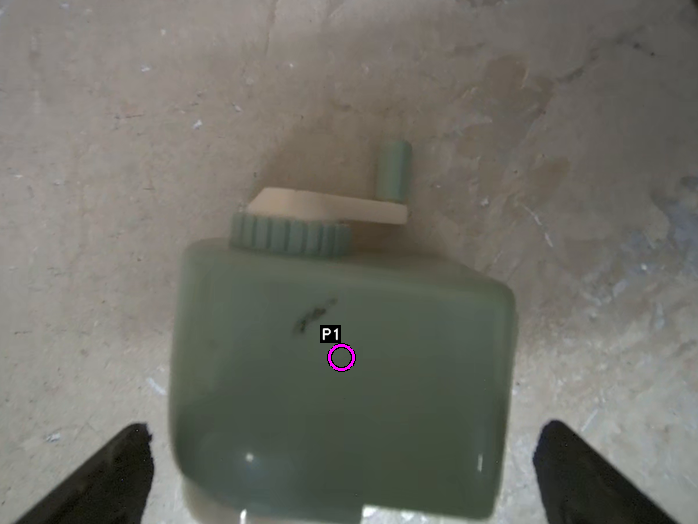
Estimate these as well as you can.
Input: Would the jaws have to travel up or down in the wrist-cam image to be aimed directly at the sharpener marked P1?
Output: Shift up.
